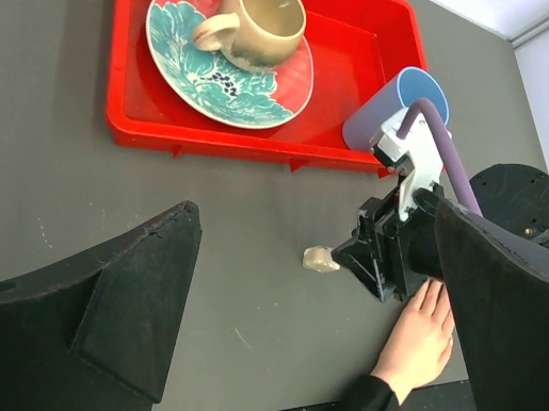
### Dragging the mouse pointer from the smooth blue cup to the tan glazed mug in this image, which way would it move, right or left?
left

### Are both of these false from the camera's view: 'the smooth blue cup is left of the gripper' and 'the gripper is right of the smooth blue cup'?
yes

### To approach the tan glazed mug from its side facing away from the gripper, should you come in from the left or right, in the camera's view?
left

